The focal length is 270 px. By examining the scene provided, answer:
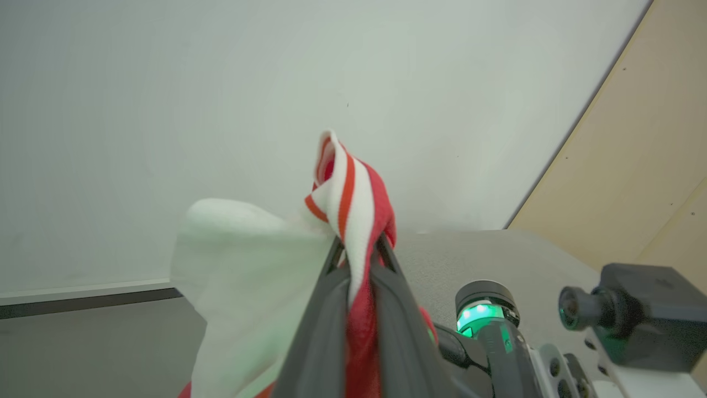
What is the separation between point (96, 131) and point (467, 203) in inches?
49.31

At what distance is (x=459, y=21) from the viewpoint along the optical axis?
717 millimetres

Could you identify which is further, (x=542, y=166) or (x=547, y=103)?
(x=542, y=166)

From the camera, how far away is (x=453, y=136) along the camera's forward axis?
953mm

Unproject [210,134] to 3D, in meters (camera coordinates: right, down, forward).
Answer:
(-0.297, -0.158, 0.552)

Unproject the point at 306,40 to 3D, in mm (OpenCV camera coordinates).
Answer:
(-99, -357, 555)

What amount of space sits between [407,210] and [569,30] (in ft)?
2.853

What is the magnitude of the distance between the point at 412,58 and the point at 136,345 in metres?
0.970

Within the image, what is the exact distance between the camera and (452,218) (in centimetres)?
124.0

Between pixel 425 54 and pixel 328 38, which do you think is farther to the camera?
pixel 425 54

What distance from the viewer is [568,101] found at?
3.815 feet

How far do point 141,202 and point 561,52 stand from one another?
56.41 inches

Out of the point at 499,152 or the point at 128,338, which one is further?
the point at 499,152

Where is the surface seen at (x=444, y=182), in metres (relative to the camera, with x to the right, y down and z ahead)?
(0.356, -0.113, 1.063)

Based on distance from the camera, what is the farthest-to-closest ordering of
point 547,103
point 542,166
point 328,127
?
point 542,166 → point 547,103 → point 328,127

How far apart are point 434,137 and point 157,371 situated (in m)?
0.980

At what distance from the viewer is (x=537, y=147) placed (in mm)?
1318

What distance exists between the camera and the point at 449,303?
1.776 feet

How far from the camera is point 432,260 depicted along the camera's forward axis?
0.675 meters

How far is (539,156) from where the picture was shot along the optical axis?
1.374 metres

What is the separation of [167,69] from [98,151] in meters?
0.195

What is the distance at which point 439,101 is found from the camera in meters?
0.832

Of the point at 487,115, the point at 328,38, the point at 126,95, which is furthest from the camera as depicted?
the point at 487,115
